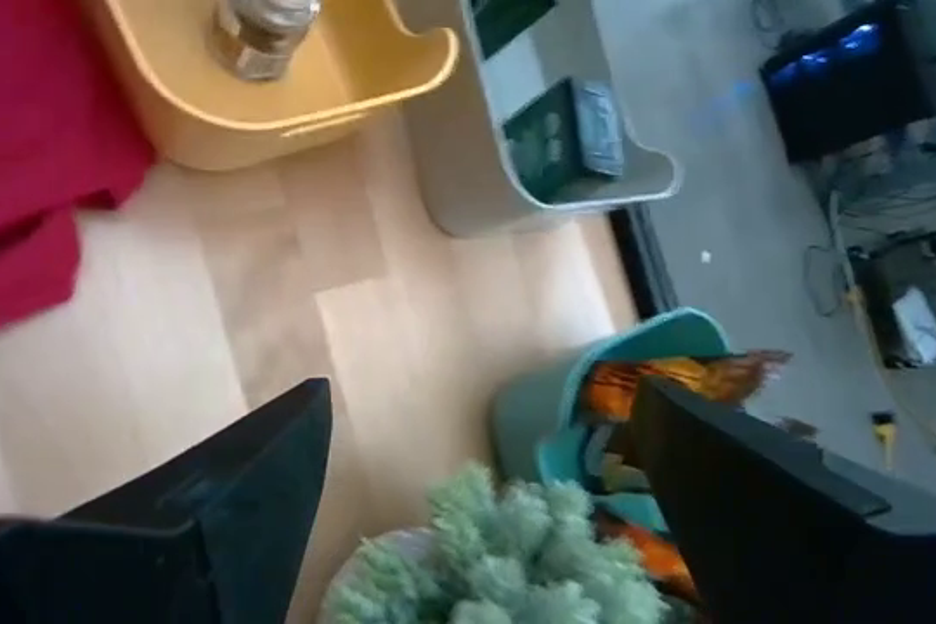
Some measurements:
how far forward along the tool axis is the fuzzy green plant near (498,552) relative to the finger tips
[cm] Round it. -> Estimated 7 centimeters.
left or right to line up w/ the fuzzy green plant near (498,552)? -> Right, judging by the image.
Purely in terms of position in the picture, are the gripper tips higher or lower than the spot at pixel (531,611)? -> The gripper tips are higher in the picture.
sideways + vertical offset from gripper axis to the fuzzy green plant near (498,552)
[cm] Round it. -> Move 2 centimeters to the right and 10 centimeters down.
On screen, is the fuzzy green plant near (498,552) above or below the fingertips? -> In the picture, the fuzzy green plant near (498,552) is below the fingertips.
